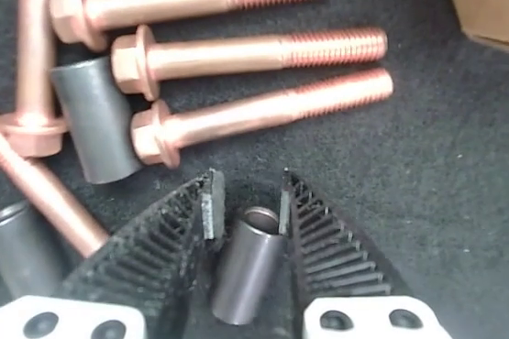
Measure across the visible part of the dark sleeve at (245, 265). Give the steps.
True size ≈ 1.9 cm
Edge pixels: (221, 255), (274, 277)
Size in pixels = √((274 - 221)² + (277 - 255)²) = 57 px
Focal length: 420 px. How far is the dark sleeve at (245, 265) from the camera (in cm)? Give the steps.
Depth = focal length × true size / size in pixels = 420 × 1.9 / 57 = 14.0 cm
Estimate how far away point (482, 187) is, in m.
0.138
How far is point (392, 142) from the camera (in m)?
0.135
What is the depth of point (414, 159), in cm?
13.7
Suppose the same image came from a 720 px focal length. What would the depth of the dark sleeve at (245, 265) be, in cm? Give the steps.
Depth = focal length × true size / size in pixels = 720 × 1.9 / 57 = 24.0 cm
